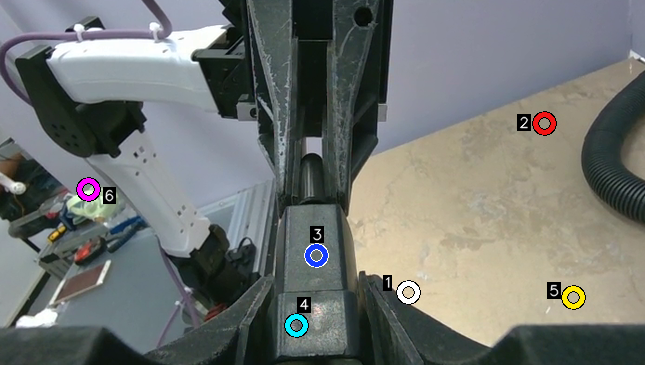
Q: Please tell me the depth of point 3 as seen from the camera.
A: roughly 4.2 inches
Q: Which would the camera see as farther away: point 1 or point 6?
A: point 6
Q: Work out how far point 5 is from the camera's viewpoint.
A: roughly 17.7 inches
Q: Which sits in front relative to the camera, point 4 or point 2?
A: point 4
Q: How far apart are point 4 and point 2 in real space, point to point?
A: roughly 28.2 inches
